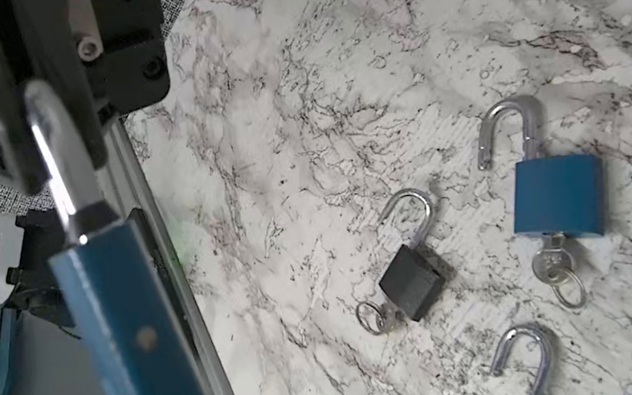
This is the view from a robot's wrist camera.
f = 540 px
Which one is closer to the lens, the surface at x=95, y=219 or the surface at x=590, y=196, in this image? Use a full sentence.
Between the surface at x=95, y=219 and the surface at x=590, y=196, the one closer to the camera is the surface at x=95, y=219.
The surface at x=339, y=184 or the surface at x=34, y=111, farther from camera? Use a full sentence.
From the camera's viewpoint, the farther of the surface at x=339, y=184 and the surface at x=34, y=111 is the surface at x=339, y=184.
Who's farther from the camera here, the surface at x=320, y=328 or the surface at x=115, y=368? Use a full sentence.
Ranking the surface at x=320, y=328 and the surface at x=115, y=368 by depth, the farther comes out as the surface at x=320, y=328.
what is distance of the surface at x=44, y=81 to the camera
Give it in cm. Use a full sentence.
The surface at x=44, y=81 is at a depth of 7.9 cm.
